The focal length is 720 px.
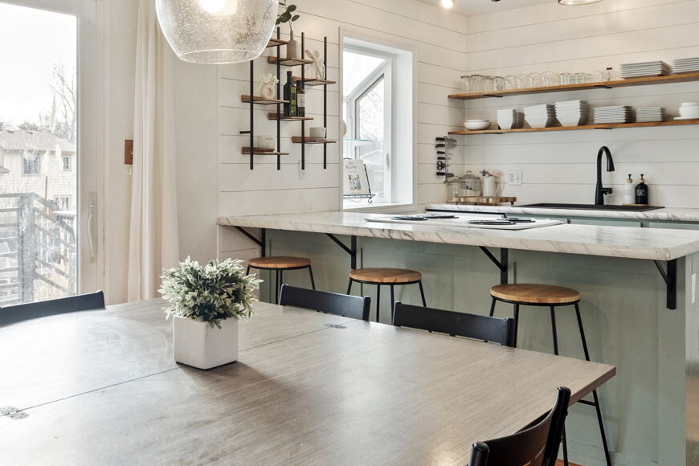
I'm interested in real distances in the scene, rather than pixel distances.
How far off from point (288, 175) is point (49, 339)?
8.29ft

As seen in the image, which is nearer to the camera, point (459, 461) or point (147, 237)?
point (459, 461)

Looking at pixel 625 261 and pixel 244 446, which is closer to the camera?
pixel 244 446

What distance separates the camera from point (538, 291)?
3.00 m

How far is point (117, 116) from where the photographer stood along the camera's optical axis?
3.32m

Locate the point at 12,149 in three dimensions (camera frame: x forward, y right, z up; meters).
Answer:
(2.99, -1.49, 0.37)

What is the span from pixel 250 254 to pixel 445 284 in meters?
1.17

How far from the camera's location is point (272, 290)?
4.11m

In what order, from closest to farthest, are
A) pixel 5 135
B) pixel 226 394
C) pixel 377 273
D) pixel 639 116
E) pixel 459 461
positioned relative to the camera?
pixel 459 461
pixel 226 394
pixel 5 135
pixel 377 273
pixel 639 116

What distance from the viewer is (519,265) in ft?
10.9

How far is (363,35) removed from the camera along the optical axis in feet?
16.1

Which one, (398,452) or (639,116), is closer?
(398,452)

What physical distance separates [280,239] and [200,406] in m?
2.69

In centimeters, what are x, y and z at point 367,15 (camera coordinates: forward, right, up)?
(492, 11, 152)

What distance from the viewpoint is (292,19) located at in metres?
3.98

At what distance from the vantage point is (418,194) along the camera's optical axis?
18.2 ft

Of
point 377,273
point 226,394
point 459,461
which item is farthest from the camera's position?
point 377,273

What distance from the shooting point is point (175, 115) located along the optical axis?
3.62 m

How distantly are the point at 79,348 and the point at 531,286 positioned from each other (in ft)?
6.15

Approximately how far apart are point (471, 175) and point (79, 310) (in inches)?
157

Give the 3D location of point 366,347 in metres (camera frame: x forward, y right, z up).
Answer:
(2.08, 0.04, -0.31)

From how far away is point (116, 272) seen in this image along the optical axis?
11.1ft

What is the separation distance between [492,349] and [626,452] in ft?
4.31
